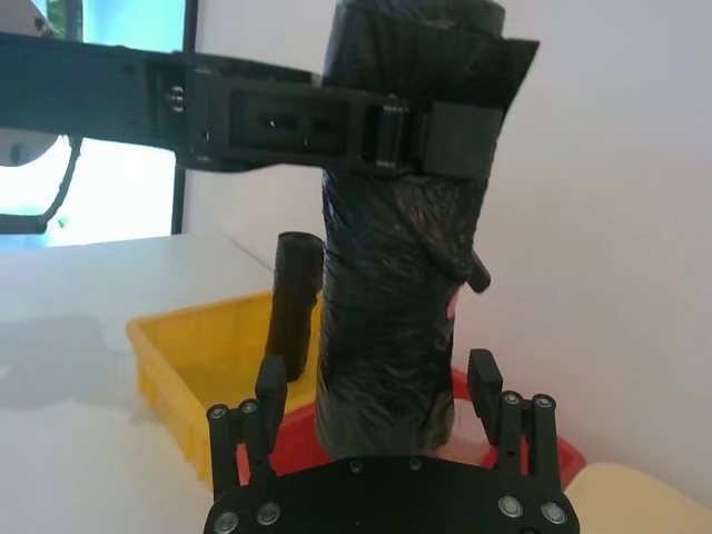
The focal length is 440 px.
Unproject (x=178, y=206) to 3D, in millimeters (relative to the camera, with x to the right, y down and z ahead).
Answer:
(-368, -124, 892)

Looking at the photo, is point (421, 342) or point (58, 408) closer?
point (421, 342)

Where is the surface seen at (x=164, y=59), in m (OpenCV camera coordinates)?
(-0.061, -0.066, 0.137)

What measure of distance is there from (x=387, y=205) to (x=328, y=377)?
0.231 feet

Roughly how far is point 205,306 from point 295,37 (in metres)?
0.431

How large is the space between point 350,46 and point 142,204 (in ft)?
3.065

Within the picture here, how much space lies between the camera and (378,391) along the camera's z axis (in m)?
0.150

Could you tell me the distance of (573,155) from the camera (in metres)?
0.409

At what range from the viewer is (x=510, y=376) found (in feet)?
1.630

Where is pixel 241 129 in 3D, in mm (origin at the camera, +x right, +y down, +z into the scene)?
(-34, -40, 126)

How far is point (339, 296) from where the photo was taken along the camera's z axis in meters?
0.145

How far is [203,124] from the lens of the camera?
12.3 cm

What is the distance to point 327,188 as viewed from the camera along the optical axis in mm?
137

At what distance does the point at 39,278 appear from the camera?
57.1 centimetres

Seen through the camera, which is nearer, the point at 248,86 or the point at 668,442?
the point at 248,86

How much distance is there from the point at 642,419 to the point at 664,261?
0.152 meters

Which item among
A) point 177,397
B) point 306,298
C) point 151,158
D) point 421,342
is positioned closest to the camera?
point 421,342

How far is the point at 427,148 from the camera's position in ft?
0.443

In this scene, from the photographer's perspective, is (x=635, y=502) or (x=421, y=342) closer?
(x=421, y=342)

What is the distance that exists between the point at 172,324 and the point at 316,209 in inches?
11.02

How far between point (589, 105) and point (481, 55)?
329 millimetres

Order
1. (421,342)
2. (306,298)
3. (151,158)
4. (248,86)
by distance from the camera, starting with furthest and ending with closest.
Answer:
(151,158) → (306,298) → (421,342) → (248,86)

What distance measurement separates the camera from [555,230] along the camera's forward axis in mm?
434
